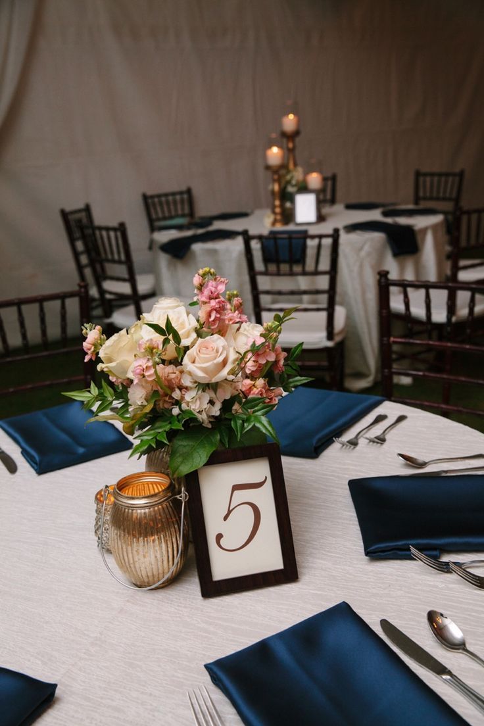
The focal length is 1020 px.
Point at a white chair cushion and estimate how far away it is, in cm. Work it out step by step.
Location: (310, 328)
Opposite edges: (263, 321), (345, 327)
Span in the image = sqrt((345 - 263)^2 + (327 - 321)^2) = 82 px
Actual span ≈ 31.4 cm
Distance = focal length * actual span / span in the image = 1020 * 31.4 / 82 = 390.6 cm
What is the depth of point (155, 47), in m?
5.536
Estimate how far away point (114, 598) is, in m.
1.900
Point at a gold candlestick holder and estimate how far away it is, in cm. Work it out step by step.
Location: (276, 195)
Opposite edges: (275, 166), (278, 225)
Span in the image = sqrt((278 - 275)^2 + (225 - 166)^2) = 59 px
Actual span ≈ 27.0 cm
Distance = focal length * actual span / span in the image = 1020 * 27.0 / 59 = 466.8 cm
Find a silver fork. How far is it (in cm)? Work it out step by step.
Location: (360, 433)
Opposite edges: (341, 445), (386, 414)
Span in the image = sqrt((386 - 341)^2 + (445 - 414)^2) = 55 px
Actual span ≈ 12.0 cm
Distance = focal length * actual span / span in the image = 1020 * 12.0 / 55 = 222.5 cm
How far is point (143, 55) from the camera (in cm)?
550.3
